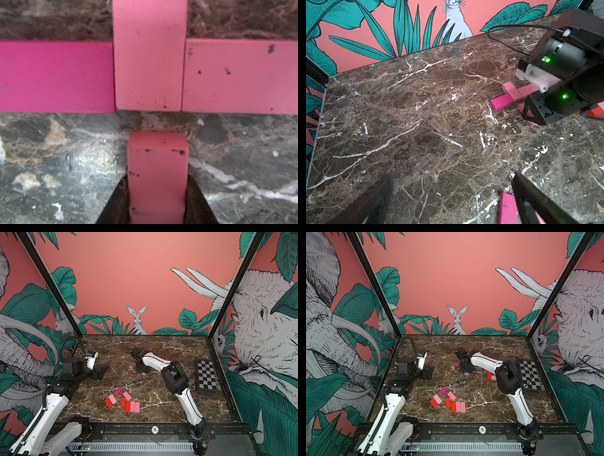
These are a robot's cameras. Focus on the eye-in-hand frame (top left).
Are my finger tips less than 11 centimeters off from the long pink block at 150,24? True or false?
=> true
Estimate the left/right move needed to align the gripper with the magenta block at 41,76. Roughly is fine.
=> left 0.05 meters
